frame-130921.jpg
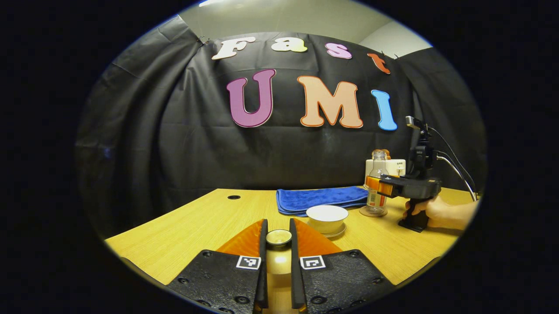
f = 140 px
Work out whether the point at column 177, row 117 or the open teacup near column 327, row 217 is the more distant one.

The point at column 177, row 117.

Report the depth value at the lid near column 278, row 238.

4.4 inches.

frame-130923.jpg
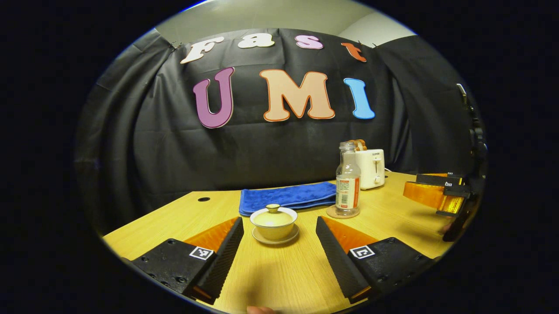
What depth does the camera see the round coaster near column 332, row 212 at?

12.3 inches.

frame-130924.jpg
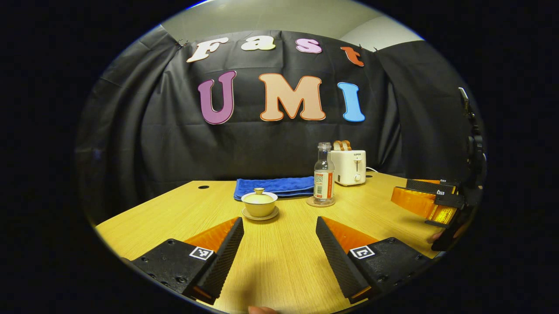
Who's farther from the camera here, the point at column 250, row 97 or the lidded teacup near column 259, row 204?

The point at column 250, row 97.

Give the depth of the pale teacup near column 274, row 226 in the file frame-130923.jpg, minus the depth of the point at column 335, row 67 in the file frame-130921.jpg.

-16.0 inches.

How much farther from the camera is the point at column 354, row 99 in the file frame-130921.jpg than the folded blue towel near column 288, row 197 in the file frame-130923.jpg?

7.9 inches.

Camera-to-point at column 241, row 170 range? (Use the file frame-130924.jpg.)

28.1 inches.

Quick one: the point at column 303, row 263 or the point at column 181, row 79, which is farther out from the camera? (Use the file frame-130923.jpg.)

The point at column 181, row 79.

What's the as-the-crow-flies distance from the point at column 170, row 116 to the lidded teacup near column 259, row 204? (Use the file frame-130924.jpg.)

30.3 inches.

